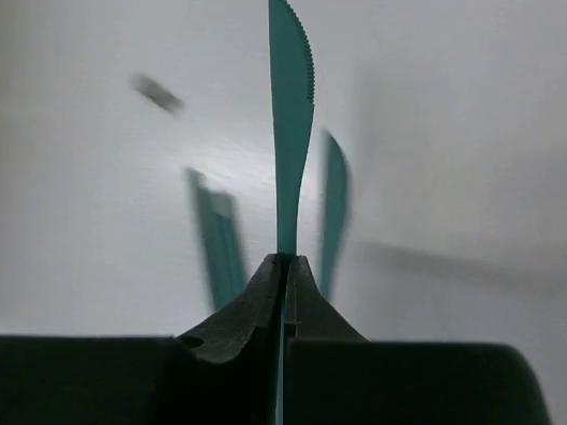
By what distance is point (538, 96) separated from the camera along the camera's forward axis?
18.2 centimetres

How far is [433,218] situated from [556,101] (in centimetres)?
7.5

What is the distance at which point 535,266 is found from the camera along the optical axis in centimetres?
18.4

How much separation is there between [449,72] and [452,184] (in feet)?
0.174

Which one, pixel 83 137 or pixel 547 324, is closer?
pixel 547 324

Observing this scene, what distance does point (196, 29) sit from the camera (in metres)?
0.236

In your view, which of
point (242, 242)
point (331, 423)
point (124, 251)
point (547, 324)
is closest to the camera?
point (331, 423)

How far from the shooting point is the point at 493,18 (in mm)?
187

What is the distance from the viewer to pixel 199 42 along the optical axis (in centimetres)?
23.5

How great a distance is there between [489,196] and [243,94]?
13.5 cm

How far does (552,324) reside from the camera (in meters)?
0.182

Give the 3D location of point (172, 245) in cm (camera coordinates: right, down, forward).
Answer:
(-6.4, 1.9, 24.4)

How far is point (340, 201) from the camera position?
0.212m

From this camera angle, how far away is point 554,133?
0.180 meters

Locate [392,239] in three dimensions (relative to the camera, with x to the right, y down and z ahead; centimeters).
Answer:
(5.4, 1.3, 20.4)

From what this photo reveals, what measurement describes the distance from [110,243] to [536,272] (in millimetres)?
230

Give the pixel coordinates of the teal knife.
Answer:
[292, 97]

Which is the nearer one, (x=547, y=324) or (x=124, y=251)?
(x=547, y=324)
